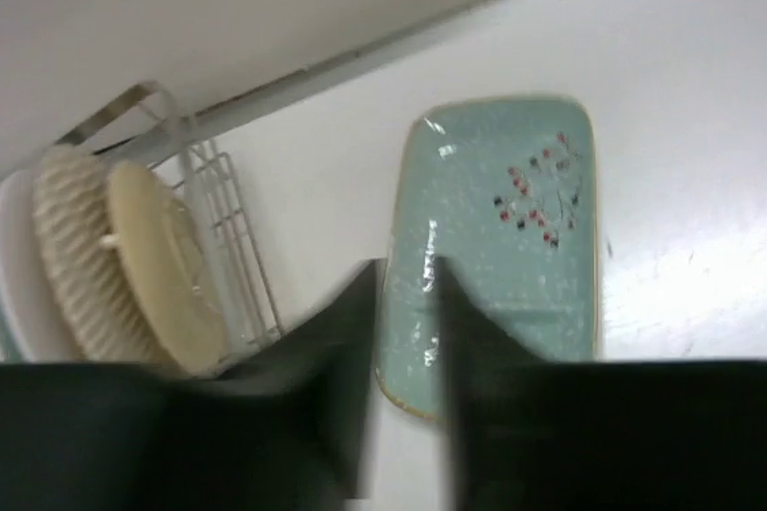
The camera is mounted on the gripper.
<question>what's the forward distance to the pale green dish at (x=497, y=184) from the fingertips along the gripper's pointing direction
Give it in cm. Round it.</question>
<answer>17 centimetres</answer>
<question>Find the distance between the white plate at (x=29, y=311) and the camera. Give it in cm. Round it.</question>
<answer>25 centimetres</answer>
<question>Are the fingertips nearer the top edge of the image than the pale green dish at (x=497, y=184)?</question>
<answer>No</answer>
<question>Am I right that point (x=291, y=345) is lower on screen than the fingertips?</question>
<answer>Yes</answer>
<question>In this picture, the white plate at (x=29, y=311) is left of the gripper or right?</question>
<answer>Left</answer>
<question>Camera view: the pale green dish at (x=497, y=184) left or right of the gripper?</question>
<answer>Right</answer>
